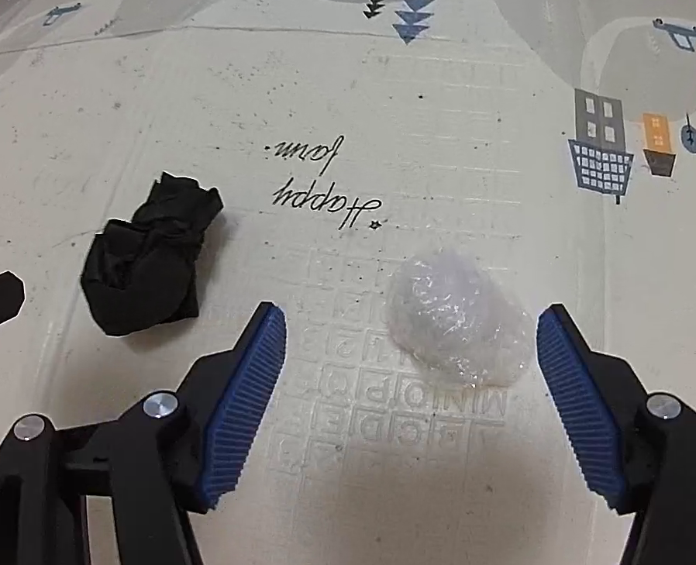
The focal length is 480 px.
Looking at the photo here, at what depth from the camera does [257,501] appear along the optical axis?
0.278 metres

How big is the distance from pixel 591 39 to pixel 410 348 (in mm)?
331

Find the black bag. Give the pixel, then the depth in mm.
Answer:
(153, 255), 276 mm

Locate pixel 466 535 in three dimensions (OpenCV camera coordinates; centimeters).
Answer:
(6.4, 15.5, 25.1)

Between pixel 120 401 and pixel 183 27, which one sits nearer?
pixel 120 401

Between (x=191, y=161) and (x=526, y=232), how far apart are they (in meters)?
0.267

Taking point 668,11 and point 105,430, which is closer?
point 105,430

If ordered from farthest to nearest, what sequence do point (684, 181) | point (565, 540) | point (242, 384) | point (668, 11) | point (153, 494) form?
1. point (668, 11)
2. point (684, 181)
3. point (565, 540)
4. point (242, 384)
5. point (153, 494)

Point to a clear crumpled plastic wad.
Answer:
(457, 325)

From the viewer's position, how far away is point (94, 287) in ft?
0.850

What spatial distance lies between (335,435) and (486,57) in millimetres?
325

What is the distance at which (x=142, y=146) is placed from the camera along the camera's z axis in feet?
1.262

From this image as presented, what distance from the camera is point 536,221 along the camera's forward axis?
0.308 metres

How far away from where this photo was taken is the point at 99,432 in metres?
0.082

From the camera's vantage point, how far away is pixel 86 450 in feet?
0.255

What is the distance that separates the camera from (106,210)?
1.204ft

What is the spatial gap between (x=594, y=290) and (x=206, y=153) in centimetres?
31.3

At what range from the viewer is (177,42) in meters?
0.434

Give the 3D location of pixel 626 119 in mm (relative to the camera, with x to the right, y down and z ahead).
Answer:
(227, -127, 324)
